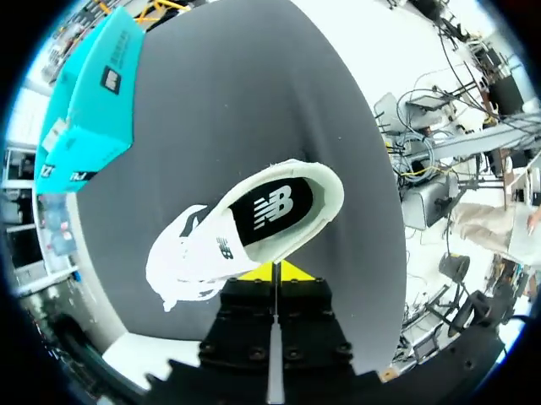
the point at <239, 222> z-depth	0.203 m
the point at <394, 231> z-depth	0.247 m
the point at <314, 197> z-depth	0.189 m
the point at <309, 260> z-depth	0.246 m
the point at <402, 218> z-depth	0.247 m
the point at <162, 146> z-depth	0.239 m
